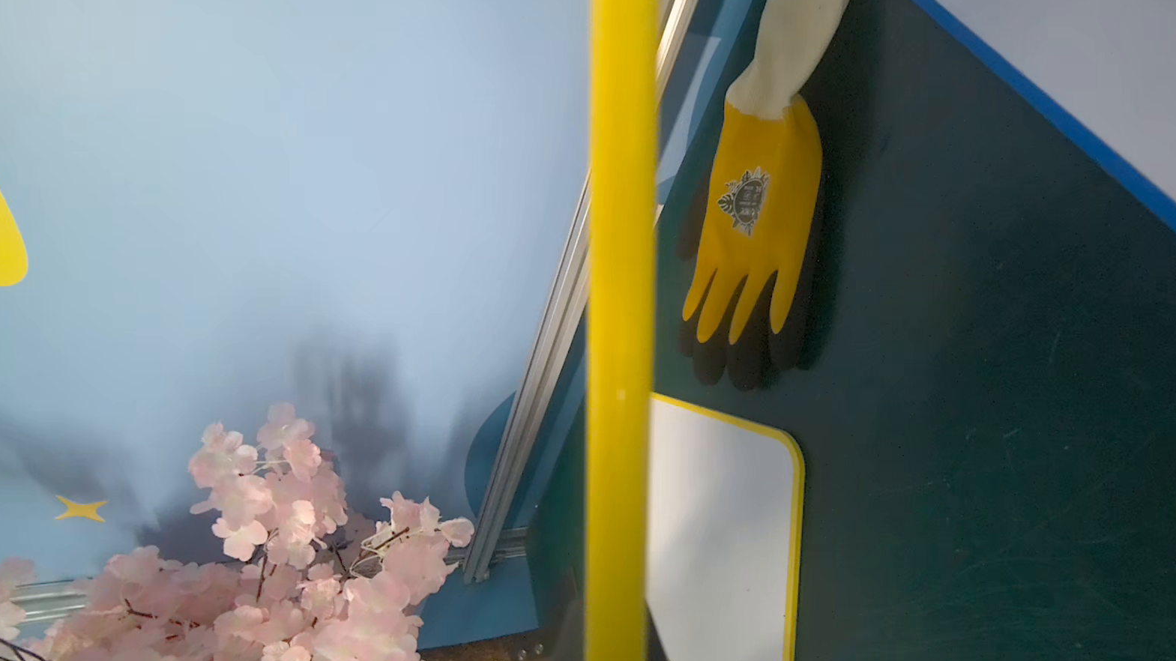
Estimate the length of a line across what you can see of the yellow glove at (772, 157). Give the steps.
Actual span ≈ 6.9 cm
Opposite edges: (719, 147), (821, 168)
Apparent span = √((821 - 719)² + (168 - 147)²) = 104 px
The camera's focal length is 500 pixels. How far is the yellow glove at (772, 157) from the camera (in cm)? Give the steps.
Depth = focal length × actual span / apparent span = 500 × 6.9 / 104 = 33.2 cm
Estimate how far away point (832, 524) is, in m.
0.291
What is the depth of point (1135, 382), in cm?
18.0
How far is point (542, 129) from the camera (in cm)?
44.7
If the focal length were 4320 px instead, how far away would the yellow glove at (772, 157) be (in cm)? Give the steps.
Depth = focal length × actual span / apparent span = 4320 × 6.9 / 104 = 286.6 cm
